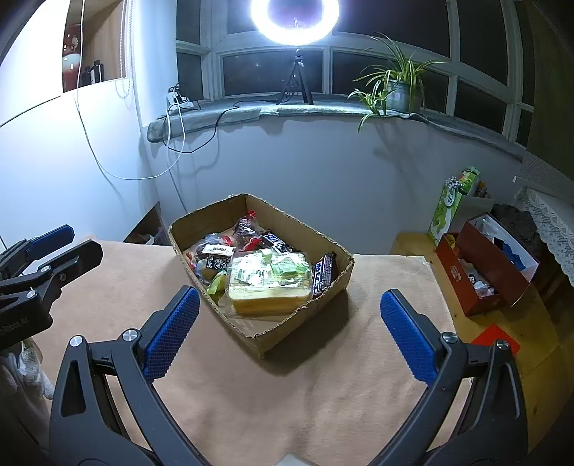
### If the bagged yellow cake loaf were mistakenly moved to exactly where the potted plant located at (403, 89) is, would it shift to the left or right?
right

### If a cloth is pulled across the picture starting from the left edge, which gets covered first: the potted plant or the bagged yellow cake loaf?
the bagged yellow cake loaf

